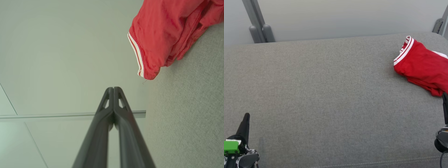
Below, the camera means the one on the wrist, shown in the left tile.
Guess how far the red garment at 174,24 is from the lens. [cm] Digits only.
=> 16.1
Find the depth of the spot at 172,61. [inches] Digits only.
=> 8.7
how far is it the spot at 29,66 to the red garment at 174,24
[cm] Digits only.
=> 53.4
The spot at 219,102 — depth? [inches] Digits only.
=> 5.8
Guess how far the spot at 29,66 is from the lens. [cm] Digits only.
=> 51.4
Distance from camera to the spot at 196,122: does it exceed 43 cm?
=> no
